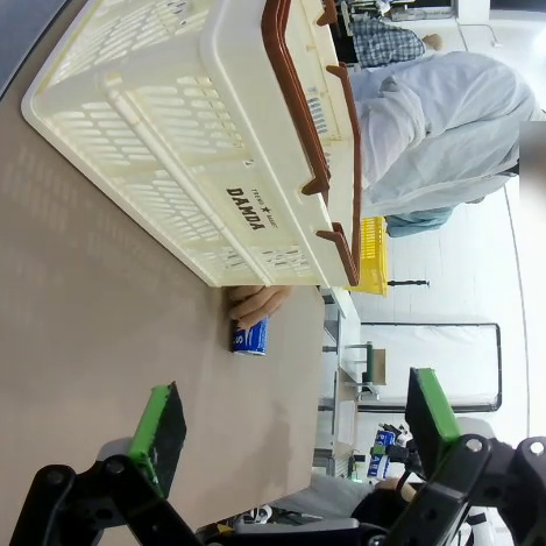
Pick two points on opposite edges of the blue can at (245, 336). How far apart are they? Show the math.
Physical span ≈ 5.1 cm
Opposite edges: (233, 336), (266, 336)
Apparent span = 266 - 233 = 33 px
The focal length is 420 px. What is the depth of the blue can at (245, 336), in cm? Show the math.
Distance from the camera = focal length · physical span / apparent span = 420 · 5.1 / 33 = 64.9 cm
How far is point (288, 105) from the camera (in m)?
0.251
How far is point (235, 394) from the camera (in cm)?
66.9
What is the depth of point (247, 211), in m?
0.391
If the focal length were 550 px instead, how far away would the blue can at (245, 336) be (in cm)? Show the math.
Distance from the camera = focal length · physical span / apparent span = 550 · 5.1 / 33 = 85.0 cm
